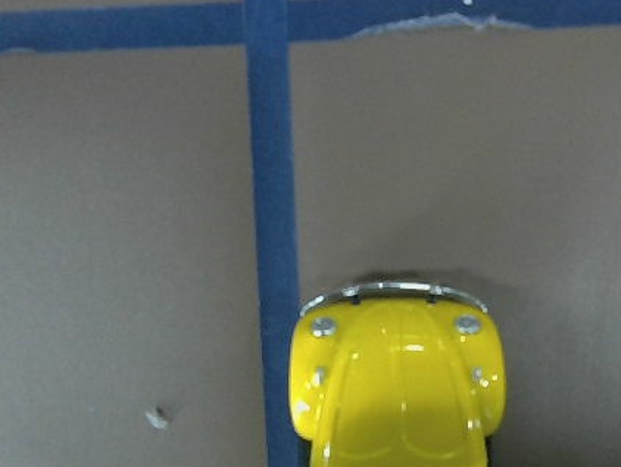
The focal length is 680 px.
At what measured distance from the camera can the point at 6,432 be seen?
0.174 m

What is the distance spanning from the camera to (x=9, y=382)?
17.4cm

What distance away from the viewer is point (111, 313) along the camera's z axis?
0.562 feet

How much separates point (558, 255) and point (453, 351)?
0.137ft

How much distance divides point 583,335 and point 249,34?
10.9 cm

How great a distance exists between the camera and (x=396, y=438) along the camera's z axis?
0.135m

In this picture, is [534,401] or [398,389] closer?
[398,389]

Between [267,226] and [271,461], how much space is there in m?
0.059

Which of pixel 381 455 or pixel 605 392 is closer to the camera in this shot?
pixel 381 455

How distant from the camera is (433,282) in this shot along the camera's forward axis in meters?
0.166

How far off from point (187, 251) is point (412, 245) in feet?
0.181

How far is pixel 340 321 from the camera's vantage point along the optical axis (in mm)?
150

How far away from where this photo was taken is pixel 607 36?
0.527ft

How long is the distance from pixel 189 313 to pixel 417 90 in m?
0.077

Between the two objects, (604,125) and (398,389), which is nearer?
(398,389)

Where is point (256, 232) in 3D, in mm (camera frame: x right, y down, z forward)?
(-13, 0, 168)

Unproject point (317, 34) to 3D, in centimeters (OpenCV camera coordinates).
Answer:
(0.2, -4.7, 16.5)

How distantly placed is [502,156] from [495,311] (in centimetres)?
3.8

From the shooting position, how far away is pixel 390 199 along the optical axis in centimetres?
16.6

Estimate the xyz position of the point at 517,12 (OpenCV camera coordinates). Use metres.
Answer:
(0.049, -0.052, 0.162)

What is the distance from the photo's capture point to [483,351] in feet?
0.477
